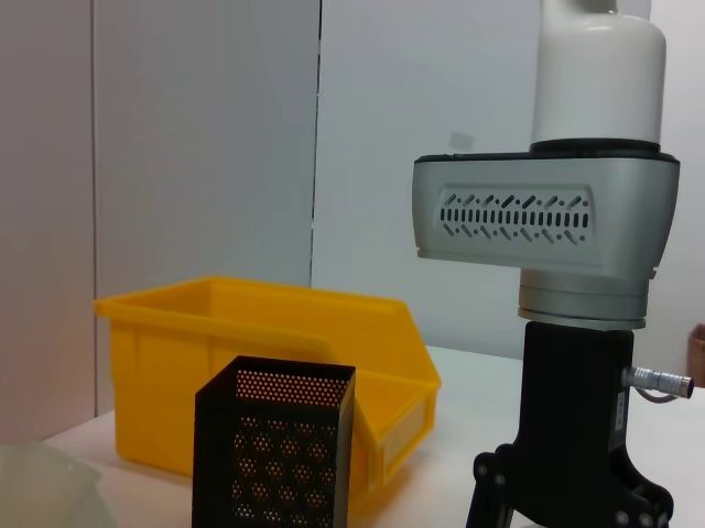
Operator: How far does the camera sit from the point at <362, 510>, in millimeters? Tell me briefly.
Robot: 443 mm from the camera.
Operator: How far does the camera sit from the point at <689, 358>, in millimeters? Tell me briefly.
Robot: 2478 mm from the camera.
Operator: How far does the camera sit from the point at <622, 105>, in millimeters? Tell me briefly.
Robot: 243 mm from the camera.
Operator: How far does the camera sit from the point at <424, 37>, in millimeters? Tell me briefly.
Robot: 858 mm from the camera.
Operator: How far does the camera sit from the yellow bin near <166, 375>, in millimeters? Tell me briefly.
Robot: 461 mm from the camera.
